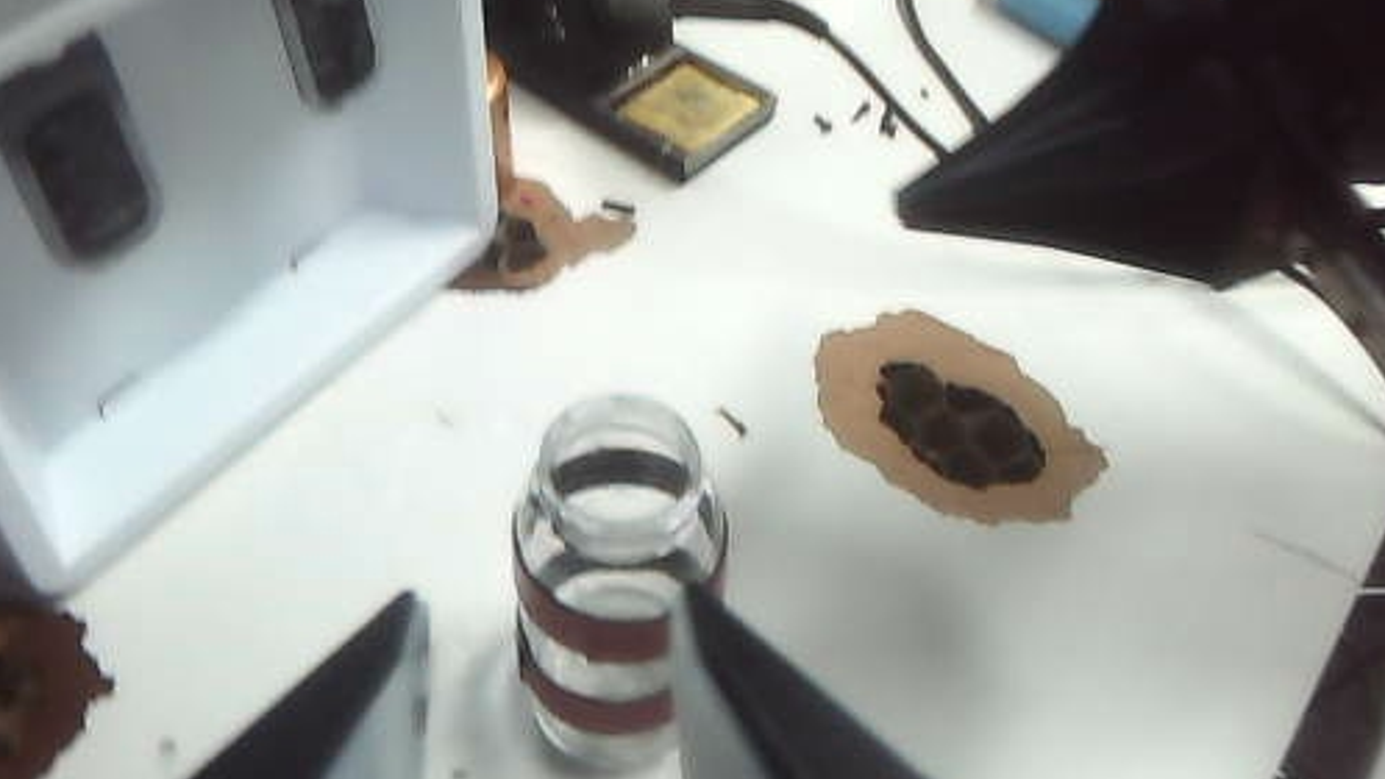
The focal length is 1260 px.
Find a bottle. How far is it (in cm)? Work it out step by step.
Pixel: (621, 521)
Endpoints: (515, 581), (721, 581)
Span in the image = 721 - 515 = 206 px
Actual span ≈ 5.6 cm
Distance = focal length · actual span / span in the image = 1260 · 5.6 / 206 = 34.3 cm
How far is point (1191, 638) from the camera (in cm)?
42.2
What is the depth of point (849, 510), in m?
0.462
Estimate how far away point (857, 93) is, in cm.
63.0
